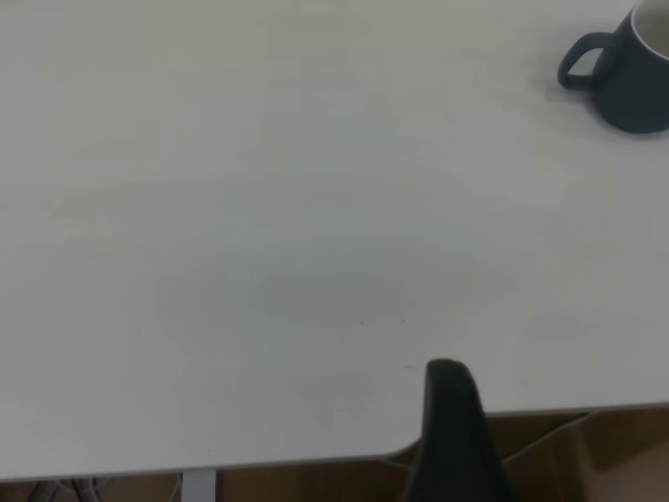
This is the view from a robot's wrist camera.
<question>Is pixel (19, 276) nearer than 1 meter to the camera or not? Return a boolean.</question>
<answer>true</answer>
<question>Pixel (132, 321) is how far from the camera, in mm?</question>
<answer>Around 489 millimeters.</answer>
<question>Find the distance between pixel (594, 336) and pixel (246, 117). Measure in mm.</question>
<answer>It's about 343 millimeters.</answer>
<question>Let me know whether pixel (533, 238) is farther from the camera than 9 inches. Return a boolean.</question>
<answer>true</answer>
